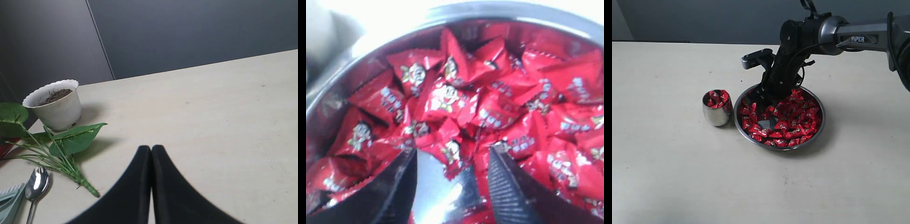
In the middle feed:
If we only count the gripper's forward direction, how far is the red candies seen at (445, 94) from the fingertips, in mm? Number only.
20
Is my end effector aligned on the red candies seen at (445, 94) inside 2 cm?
no
